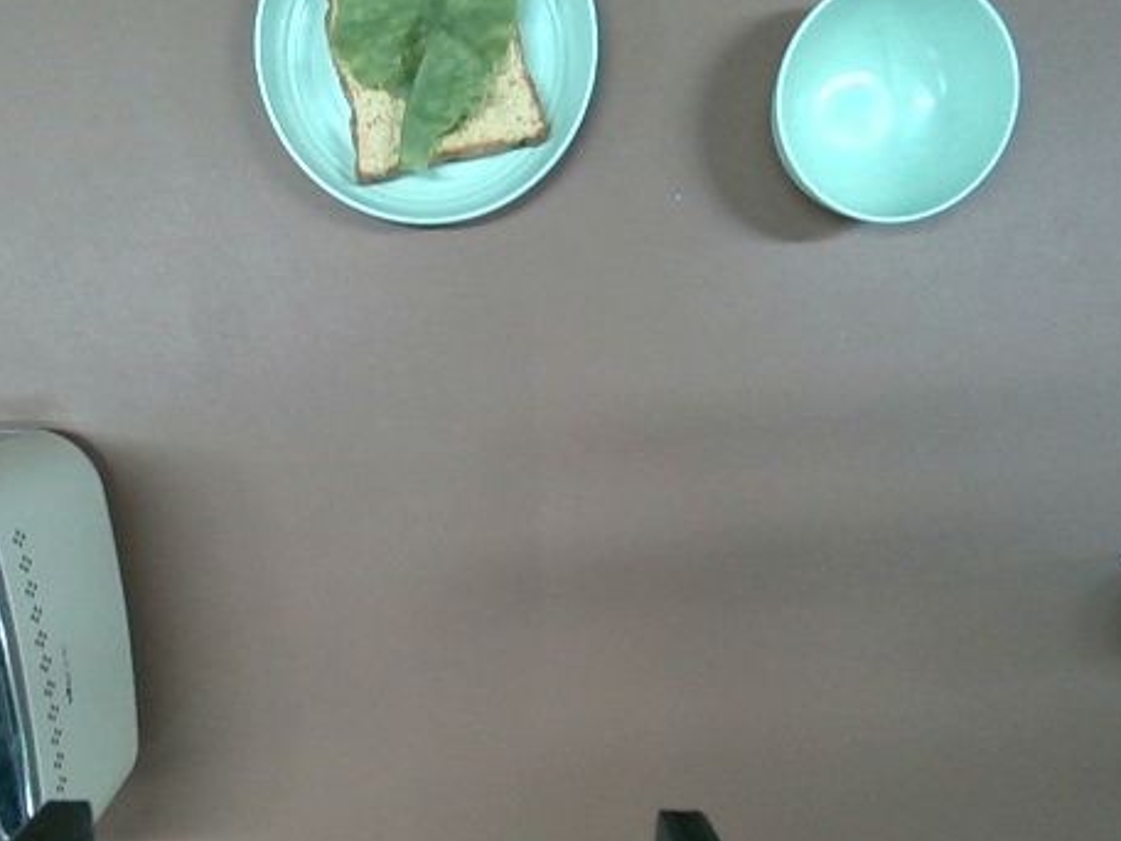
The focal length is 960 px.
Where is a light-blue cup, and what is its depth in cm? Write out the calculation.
Pixel: (896, 104)
Endpoints: (790, 42), (1004, 148)
Span in pixels = sqrt((1004 - 790)^2 + (148 - 42)^2) = 239 px
Real span: about 13.4 cm
Depth = focal length * real span / span in pixels = 960 * 13.4 / 239 = 53.8 cm
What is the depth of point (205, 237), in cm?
59.0
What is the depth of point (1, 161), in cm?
58.2
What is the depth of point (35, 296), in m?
0.595
